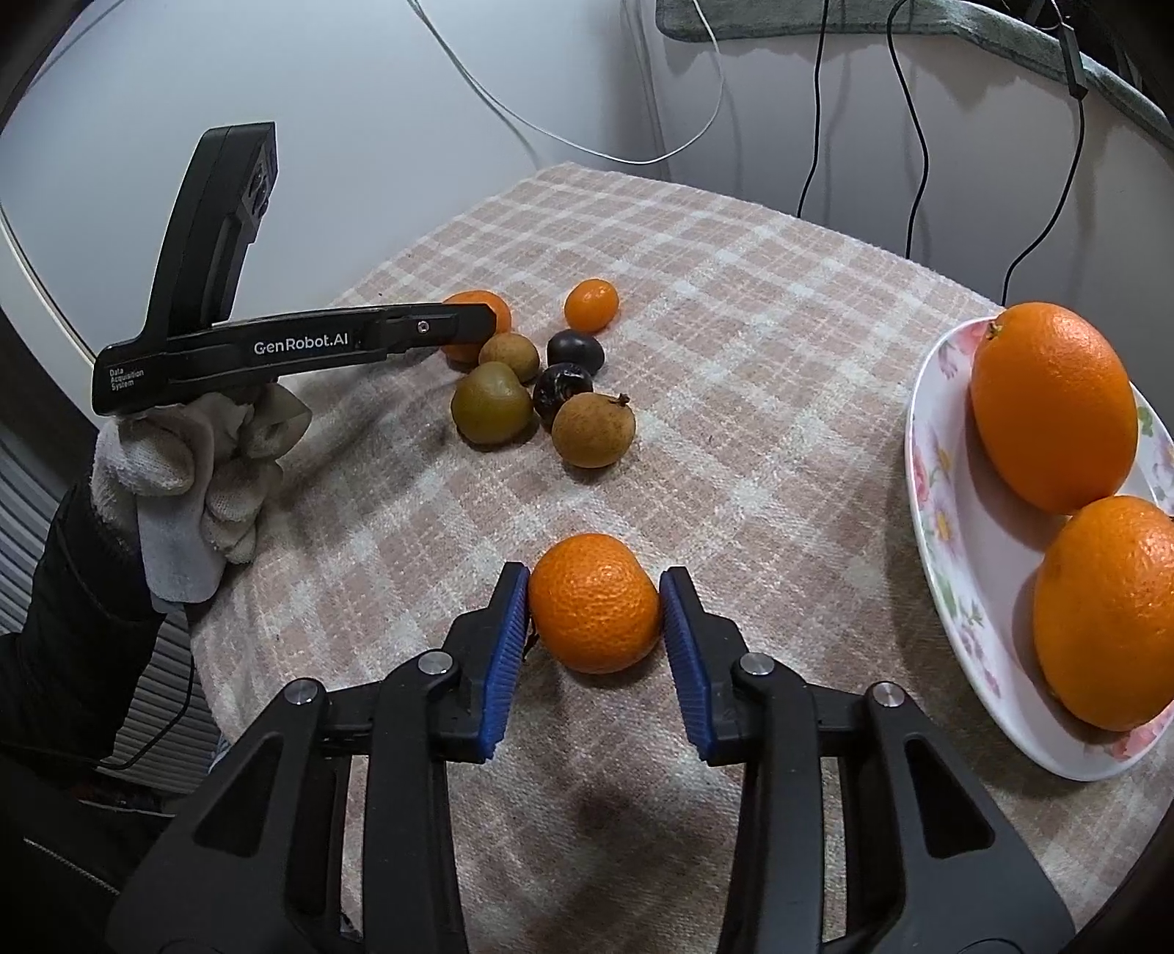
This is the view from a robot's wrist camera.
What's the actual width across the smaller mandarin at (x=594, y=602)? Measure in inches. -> About 1.2 inches
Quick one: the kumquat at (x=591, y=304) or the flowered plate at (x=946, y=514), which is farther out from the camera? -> The kumquat
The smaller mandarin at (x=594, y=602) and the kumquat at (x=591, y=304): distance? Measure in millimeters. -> About 150 millimeters
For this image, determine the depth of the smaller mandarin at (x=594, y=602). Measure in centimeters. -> About 10.3 centimeters
